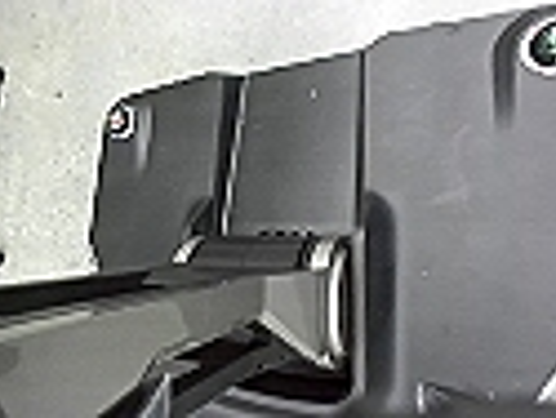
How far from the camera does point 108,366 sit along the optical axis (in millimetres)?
160

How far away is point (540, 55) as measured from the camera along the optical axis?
389 millimetres

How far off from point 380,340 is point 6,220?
1213 mm

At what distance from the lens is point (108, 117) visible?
2.021 ft

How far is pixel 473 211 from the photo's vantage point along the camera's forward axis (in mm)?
399

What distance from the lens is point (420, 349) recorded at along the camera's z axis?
390 mm

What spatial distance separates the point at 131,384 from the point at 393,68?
41.4 centimetres

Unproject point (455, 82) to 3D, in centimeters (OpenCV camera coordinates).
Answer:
(17.9, -12.9, 42.5)

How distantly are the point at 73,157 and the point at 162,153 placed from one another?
0.62 meters

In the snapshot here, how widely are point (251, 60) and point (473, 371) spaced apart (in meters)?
0.69

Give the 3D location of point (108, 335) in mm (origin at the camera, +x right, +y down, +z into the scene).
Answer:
(-70, 53, 162)

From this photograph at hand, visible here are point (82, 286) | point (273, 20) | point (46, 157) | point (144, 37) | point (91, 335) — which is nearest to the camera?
point (91, 335)

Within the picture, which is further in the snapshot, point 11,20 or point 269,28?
point 11,20

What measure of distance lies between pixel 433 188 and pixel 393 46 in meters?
0.17

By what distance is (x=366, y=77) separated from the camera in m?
0.47

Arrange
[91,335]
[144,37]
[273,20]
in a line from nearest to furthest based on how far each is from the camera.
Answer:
1. [91,335]
2. [273,20]
3. [144,37]

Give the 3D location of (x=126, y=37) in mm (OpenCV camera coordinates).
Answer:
(-385, -438, 993)

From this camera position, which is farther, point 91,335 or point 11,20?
point 11,20

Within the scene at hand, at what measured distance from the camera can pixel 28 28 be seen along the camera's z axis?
1.17 metres

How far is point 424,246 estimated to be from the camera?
405 mm

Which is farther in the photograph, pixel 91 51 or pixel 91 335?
pixel 91 51

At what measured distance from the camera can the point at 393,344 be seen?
0.40 meters

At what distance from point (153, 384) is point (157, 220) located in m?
0.42
